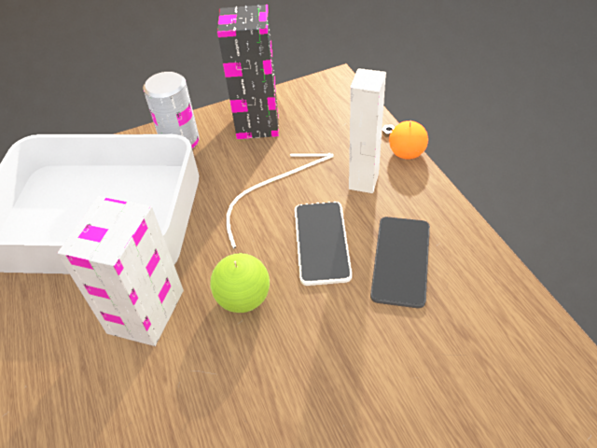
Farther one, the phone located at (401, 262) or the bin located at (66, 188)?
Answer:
The bin.
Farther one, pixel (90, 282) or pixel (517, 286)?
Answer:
Pixel (517, 286).
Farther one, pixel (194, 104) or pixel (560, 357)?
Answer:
Pixel (194, 104).
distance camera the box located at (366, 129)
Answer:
767 millimetres.
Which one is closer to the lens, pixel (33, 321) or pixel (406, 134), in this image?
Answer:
Pixel (33, 321).
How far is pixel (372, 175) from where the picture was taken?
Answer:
827 millimetres.
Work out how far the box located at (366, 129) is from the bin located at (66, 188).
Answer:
489 millimetres.
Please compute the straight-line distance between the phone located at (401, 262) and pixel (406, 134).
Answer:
217 millimetres.
